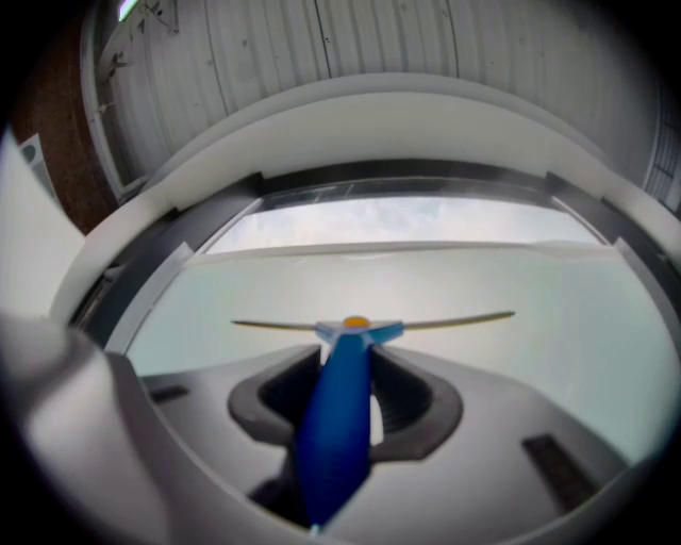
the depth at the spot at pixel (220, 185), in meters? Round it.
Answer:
roughly 0.78 meters
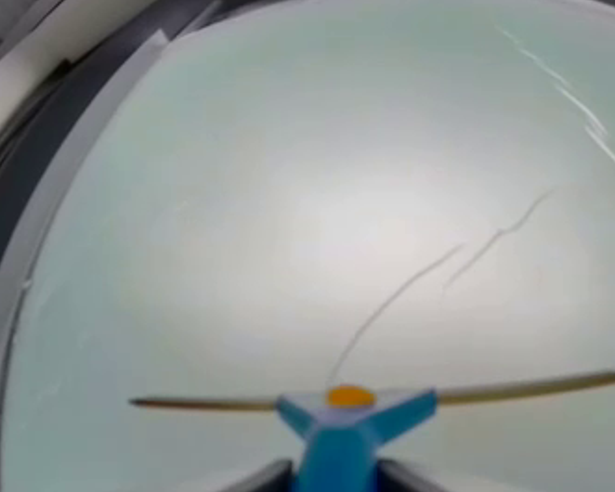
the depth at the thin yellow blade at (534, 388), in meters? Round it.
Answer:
roughly 0.12 meters
